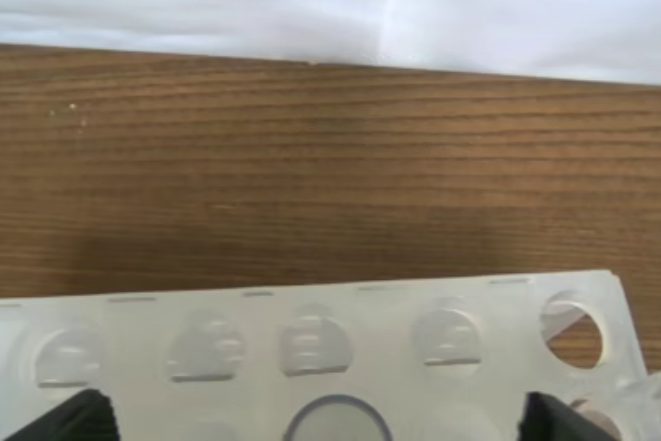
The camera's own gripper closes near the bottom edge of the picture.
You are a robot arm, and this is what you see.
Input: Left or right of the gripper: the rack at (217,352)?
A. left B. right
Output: A
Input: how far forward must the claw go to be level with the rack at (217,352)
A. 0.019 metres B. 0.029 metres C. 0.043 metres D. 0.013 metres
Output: B
